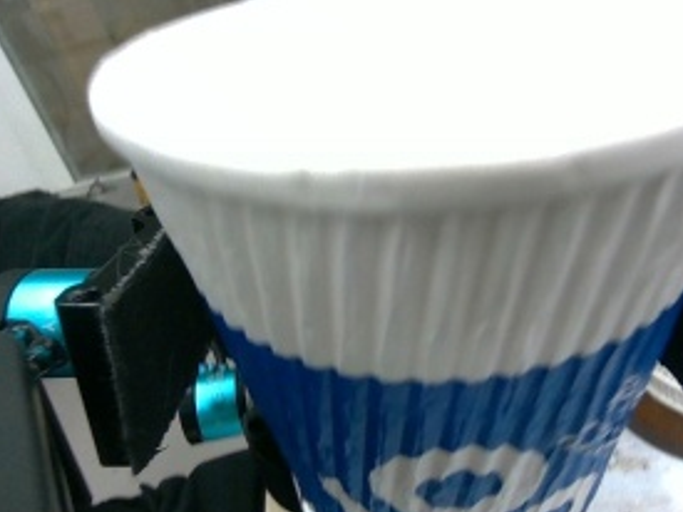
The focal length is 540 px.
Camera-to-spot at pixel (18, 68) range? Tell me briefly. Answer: 7.9ft.
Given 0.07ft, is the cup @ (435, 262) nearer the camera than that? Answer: no
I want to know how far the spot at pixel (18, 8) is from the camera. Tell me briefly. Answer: Estimated at 7.5ft.
